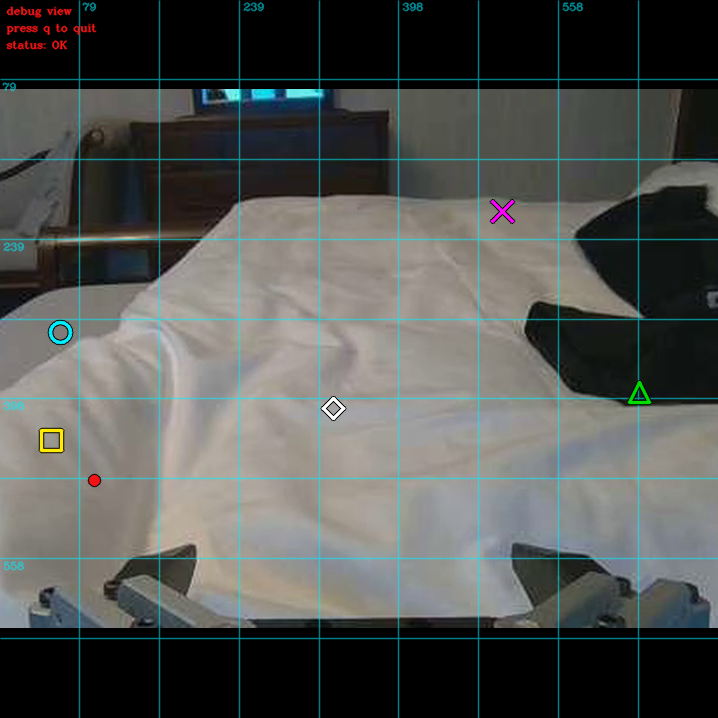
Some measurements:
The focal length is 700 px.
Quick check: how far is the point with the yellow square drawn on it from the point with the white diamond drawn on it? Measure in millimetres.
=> 174 mm
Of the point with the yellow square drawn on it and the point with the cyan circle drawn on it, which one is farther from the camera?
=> The point with the cyan circle drawn on it, it's more distant.
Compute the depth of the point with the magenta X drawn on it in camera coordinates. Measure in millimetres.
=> The camera is 1411 mm from the point with the magenta X drawn on it.
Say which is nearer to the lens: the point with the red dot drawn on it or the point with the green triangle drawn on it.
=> The point with the red dot drawn on it is closer to the camera.
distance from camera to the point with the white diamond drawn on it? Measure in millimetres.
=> I'd say 456 mm.
